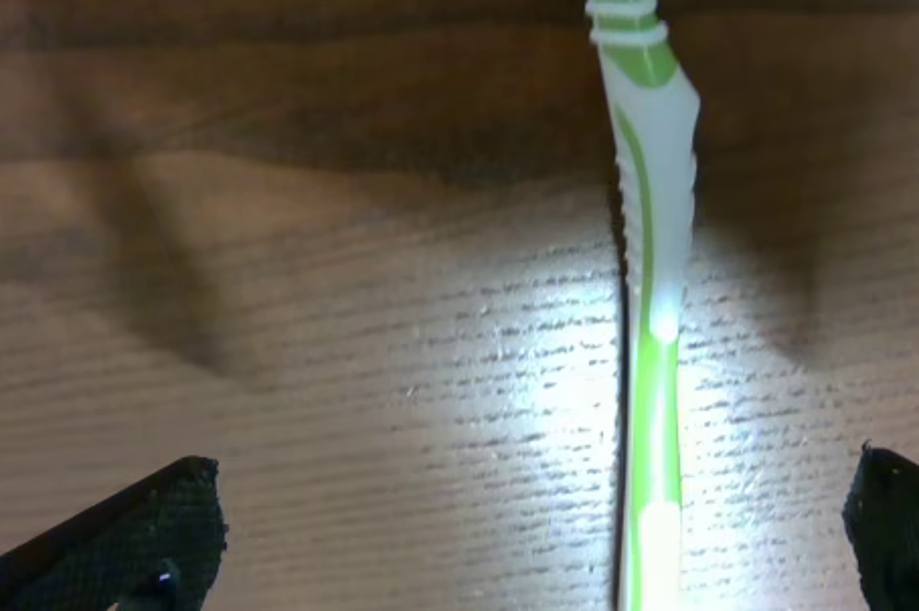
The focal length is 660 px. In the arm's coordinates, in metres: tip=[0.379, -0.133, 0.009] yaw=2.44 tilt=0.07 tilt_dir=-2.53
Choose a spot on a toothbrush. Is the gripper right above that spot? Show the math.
Toothbrush: pixel (650, 298)
Spot straight below the gripper: (514, 412)
Gap right in the picture: about 0.020 m
Gap up in the picture: about 0.025 m
Picture right, in the arm's axes = (cos(yaw), sin(yaw)) = (cos(2.44), sin(2.44)) = (-0.764, 0.645)
Picture up, in the arm's axes = (-sin(yaw), cos(yaw)) = (-0.645, -0.764)
Move = gap right * picture right + gap up * picture up = 0.020 * (-0.764, 0.645) + 0.025 * (-0.645, -0.764) = (-0.031, -0.006) m
Target = tip + move = (0.379, -0.133) + (-0.031, -0.006) = (0.348, -0.139) m
Length of the move = sqrt((-0.031)^2 + (-0.006)^2) = 0.032 m
Lined up (within 0.02 m)? 0.032 >= 0.02, so no
